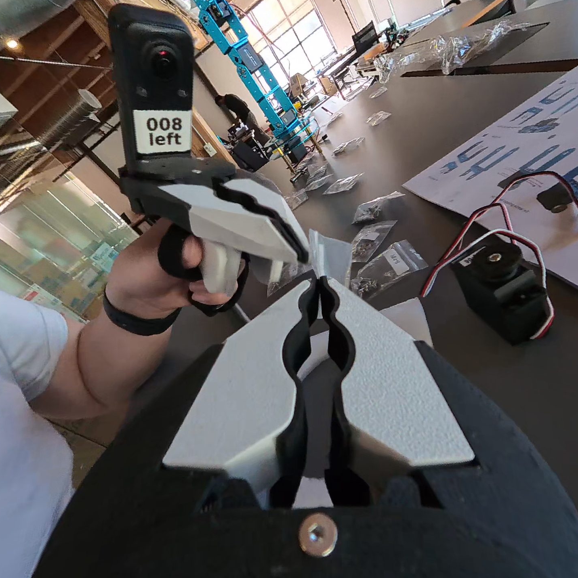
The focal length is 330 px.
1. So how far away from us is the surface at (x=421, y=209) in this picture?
Estimated at 11.9 in.
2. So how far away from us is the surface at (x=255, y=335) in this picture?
Estimated at 3.9 in.
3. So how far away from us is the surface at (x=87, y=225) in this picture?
Estimated at 150.1 in.
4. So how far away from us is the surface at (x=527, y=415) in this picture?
Estimated at 5.0 in.
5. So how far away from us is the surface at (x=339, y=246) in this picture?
Estimated at 6.2 in.
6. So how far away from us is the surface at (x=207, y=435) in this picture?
Estimated at 2.7 in.
